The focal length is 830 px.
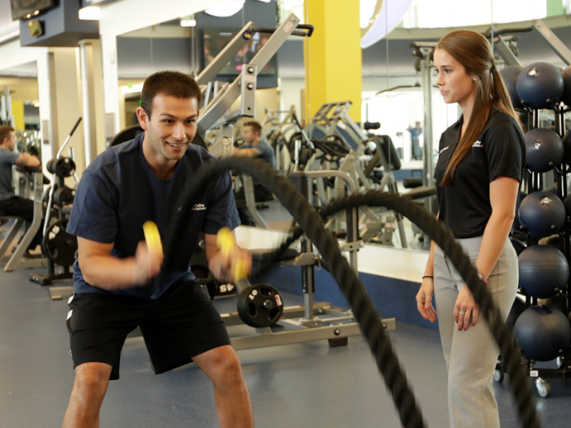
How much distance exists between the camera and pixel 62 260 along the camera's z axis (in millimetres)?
7215

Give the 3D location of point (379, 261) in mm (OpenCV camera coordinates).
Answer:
(642, 324, 5644)

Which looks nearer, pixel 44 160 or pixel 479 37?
pixel 479 37

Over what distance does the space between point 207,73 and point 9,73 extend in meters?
8.53

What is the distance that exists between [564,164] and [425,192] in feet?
3.63

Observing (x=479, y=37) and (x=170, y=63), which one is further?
(x=170, y=63)

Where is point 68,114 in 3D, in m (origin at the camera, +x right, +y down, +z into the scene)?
(-3.04, -1.40, 11.85)

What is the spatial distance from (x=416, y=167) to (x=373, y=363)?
177 centimetres

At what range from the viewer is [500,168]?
2190 mm

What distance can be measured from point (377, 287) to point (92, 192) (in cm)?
354

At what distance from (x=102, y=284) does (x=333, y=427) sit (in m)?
1.54

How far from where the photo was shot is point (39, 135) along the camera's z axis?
42.4 feet

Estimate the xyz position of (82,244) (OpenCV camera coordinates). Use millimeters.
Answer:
(-563, 84, 2337)

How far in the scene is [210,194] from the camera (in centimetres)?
246

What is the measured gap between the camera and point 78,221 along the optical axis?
2.33 metres

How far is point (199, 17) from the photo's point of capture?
749 centimetres

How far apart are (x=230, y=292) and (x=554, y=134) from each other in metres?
3.27

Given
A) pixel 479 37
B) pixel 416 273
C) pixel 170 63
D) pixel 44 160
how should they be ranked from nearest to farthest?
pixel 479 37 → pixel 416 273 → pixel 170 63 → pixel 44 160

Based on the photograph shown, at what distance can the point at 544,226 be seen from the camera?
141 inches

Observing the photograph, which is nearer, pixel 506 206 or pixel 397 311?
pixel 506 206

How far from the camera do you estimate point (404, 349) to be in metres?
4.68

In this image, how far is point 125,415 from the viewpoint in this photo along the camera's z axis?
369 centimetres

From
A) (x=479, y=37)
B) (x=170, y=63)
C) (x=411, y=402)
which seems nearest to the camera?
(x=411, y=402)
